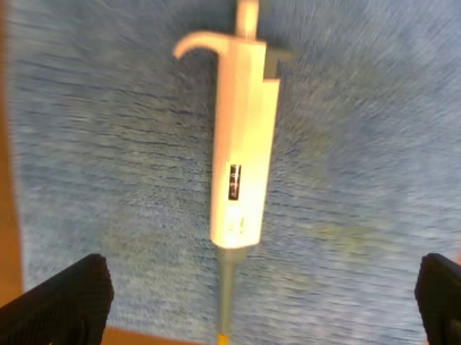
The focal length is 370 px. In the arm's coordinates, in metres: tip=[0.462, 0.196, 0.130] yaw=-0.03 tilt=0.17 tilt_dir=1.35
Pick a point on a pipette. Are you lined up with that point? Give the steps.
Pipette: at (243, 146)
Where the gripper would land: (262, 144)
Error right in the picture ≈ -0.011 m
Error up in the picture ≈ 0.000 m
Picture right, in the arm's axes = (cos(yaw), sin(yaw)) = (cos(-0.03), sin(-0.03)) = (1.000, -0.030)
Picture up, in the arm's axes = (-sin(yaw), cos(yaw)) = (0.030, 1.000)
Move = error right * picture right + error up * picture up = -0.011 * (1.000, -0.030) + 0.000 * (0.030, 1.000) = (-0.011, 0.000) m
Target = tip + move = (0.462, 0.196) + (-0.011, 0.000) = (0.451, 0.196) m
Length of the move = sqrt((-0.011)^2 + 0.000^2) = 0.011 m
Lined up (within 0.02 m)? 0.011 < 0.02, so yes
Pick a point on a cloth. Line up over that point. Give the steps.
Cloth: at (411, 107)
Where the gripper would land: (262, 144)
Error right in the picture ≈ 0.088 m
Error up in the picture ≈ 0.018 m
Picture right, in the arm's axes = (cos(yaw), sin(yaw)) = (cos(-0.03), sin(-0.03)) = (1.000, -0.030)
Picture up, in the arm's axes = (-sin(yaw), cos(yaw)) = (0.030, 1.000)
Move = error right * picture right + error up * picture up = 0.088 * (1.000, -0.030) + 0.018 * (0.030, 1.000) = (0.089, 0.015) m
Target = tip + move = (0.462, 0.196) + (0.089, 0.015) = (0.551, 0.211) m
Length of the move = sqrt(0.089^2 + 0.015^2) = 0.090 m
Lined up to begin with (within 0.02 m)? 0.090 >= 0.02, so no
